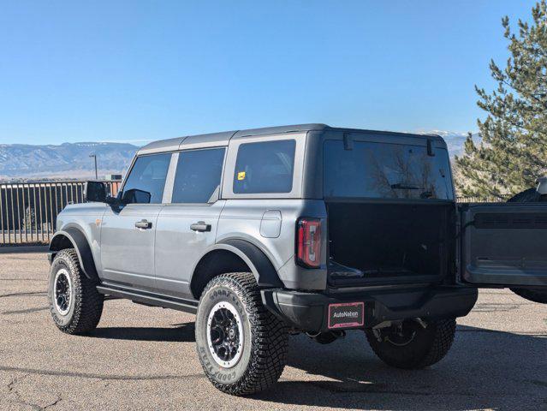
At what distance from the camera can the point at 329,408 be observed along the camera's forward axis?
4.92m

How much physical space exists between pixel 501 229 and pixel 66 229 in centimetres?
469

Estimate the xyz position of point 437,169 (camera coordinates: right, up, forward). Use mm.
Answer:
(1402, 305, 5906)

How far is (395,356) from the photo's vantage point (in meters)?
6.25

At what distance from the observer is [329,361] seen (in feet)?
21.0

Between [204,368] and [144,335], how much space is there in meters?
2.37

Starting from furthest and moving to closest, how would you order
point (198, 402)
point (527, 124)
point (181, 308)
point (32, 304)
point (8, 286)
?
point (527, 124), point (8, 286), point (32, 304), point (181, 308), point (198, 402)

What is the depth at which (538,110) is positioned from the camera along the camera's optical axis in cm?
2772

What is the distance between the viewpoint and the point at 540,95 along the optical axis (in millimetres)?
27734

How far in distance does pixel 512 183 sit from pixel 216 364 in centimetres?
2408

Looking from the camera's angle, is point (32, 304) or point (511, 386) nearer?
point (511, 386)

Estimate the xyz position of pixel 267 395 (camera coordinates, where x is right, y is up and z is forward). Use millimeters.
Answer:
(-45, -1438, 5227)

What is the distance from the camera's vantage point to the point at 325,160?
16.6 ft

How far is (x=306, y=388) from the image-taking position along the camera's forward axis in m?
5.44

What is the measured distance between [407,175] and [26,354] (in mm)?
3914

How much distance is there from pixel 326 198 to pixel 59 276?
4.00 metres

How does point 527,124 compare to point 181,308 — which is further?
point 527,124

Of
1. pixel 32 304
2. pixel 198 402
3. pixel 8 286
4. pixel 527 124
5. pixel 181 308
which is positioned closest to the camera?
pixel 198 402

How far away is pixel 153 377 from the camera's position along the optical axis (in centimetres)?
570

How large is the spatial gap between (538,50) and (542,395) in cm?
2452

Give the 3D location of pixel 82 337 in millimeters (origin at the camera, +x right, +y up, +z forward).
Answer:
(-2042, -1415, 7371)

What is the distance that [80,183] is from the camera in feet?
80.4
